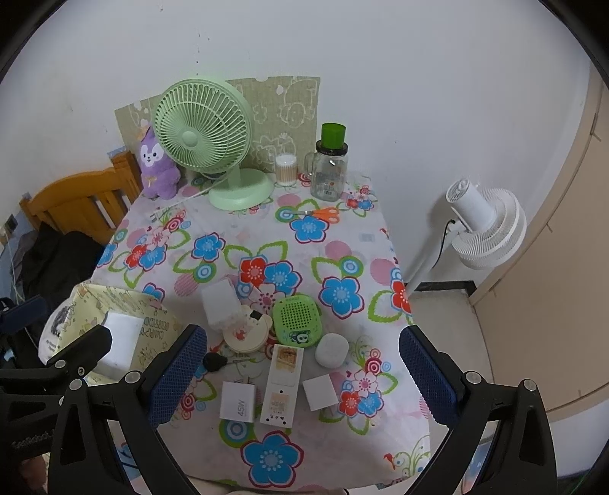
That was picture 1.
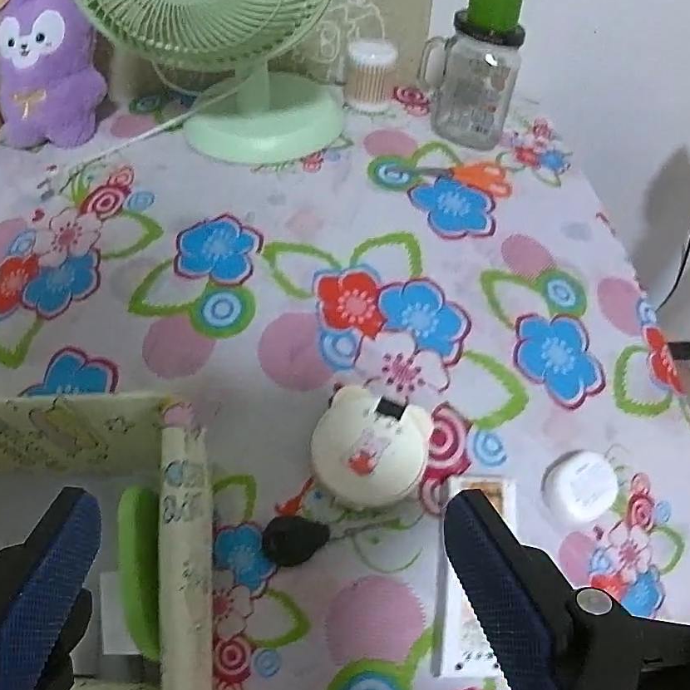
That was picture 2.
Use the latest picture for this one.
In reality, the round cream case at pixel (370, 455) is 3 in wide.
